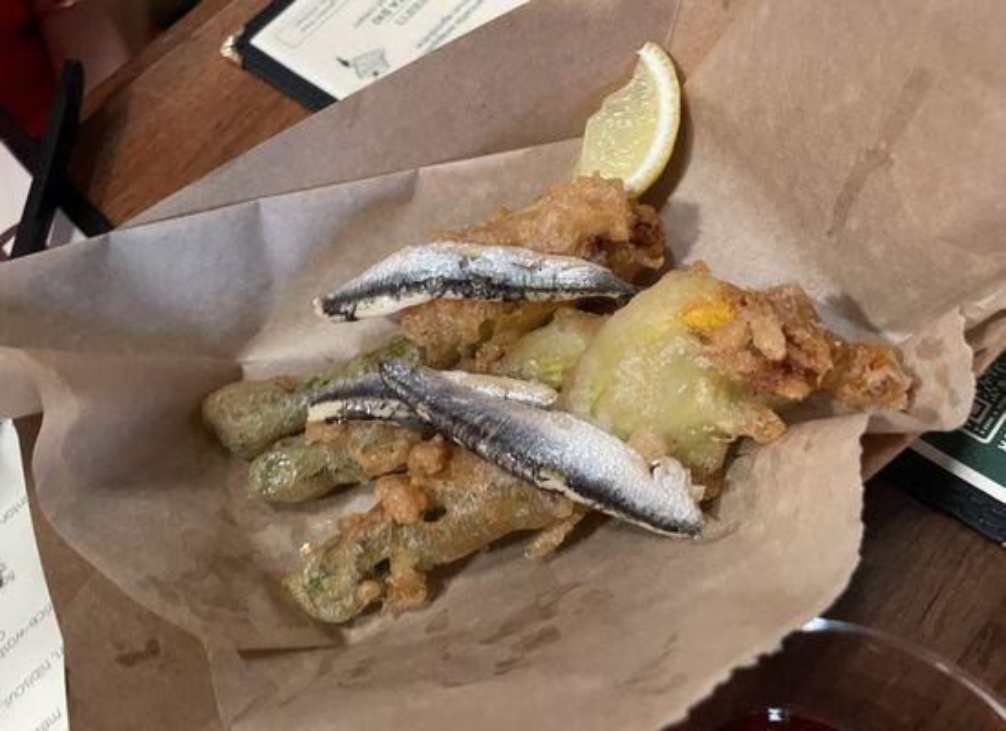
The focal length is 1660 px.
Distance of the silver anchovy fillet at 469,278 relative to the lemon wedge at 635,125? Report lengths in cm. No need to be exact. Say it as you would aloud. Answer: nine centimetres
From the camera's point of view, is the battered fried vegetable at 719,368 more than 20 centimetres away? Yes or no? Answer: yes
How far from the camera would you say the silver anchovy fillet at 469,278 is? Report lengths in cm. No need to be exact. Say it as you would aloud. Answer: forty-eight centimetres
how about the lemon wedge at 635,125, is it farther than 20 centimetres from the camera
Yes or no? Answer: yes
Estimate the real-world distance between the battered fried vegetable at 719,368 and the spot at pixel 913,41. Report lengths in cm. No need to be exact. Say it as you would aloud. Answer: eleven centimetres
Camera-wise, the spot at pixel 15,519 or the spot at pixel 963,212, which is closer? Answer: the spot at pixel 963,212
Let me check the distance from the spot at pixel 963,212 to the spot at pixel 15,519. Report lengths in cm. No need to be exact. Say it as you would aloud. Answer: thirty-three centimetres
